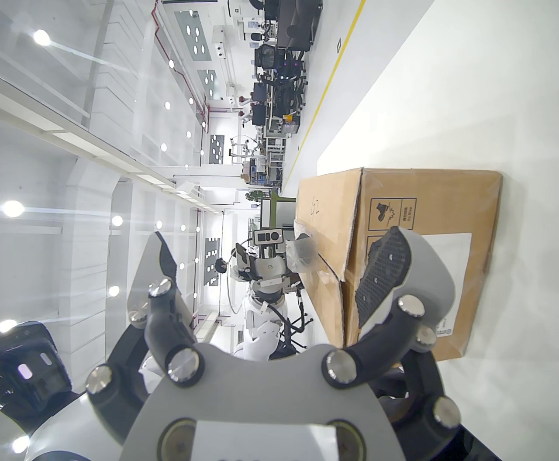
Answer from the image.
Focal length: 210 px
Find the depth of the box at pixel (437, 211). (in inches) 8.5
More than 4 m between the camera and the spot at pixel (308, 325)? no
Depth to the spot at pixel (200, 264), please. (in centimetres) 726.3
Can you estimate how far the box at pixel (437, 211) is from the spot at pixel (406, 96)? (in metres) 0.256
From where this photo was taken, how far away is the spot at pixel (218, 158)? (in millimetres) 7099
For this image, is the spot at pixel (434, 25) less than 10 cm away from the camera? no
